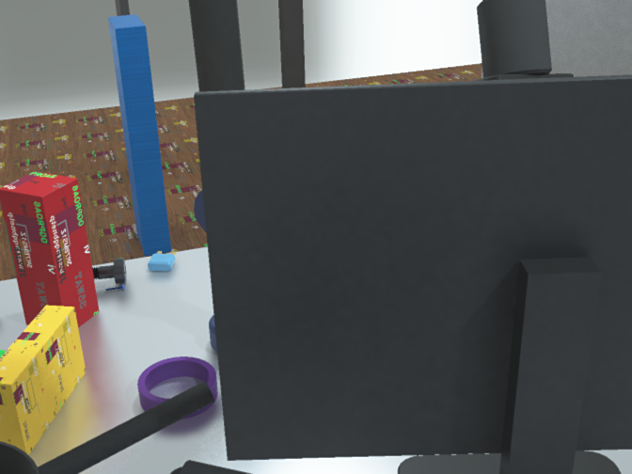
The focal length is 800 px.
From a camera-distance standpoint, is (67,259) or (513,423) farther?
(67,259)

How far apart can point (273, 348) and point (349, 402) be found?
8.5 centimetres

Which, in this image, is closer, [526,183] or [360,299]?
[526,183]

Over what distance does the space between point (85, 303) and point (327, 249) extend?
57.4 cm

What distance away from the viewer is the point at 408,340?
26.14 inches

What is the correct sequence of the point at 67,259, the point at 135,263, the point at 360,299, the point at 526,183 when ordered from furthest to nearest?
1. the point at 135,263
2. the point at 67,259
3. the point at 360,299
4. the point at 526,183

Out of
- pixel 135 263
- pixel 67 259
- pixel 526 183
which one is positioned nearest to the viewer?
pixel 526 183

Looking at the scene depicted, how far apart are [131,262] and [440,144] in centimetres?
77.9

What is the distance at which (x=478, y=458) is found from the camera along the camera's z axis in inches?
32.38

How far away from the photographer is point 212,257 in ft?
2.05

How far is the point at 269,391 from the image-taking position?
2.238 feet

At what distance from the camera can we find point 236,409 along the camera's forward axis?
68.9 cm

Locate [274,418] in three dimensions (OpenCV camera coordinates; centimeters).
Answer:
(-3.7, 15.8, 69.4)

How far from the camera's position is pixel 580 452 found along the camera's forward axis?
2.716 feet

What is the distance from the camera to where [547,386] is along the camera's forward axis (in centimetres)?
65.5

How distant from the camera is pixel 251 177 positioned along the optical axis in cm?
59.8

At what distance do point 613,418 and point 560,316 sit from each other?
141 mm

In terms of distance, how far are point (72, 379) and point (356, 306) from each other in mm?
461

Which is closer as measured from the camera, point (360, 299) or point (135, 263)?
point (360, 299)

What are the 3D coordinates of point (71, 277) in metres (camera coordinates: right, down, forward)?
(-0.327, 0.055, 1.054)

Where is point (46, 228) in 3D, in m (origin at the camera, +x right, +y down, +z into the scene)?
(-0.341, -0.011, 0.998)

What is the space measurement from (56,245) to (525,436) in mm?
633

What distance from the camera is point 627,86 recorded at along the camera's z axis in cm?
57.7
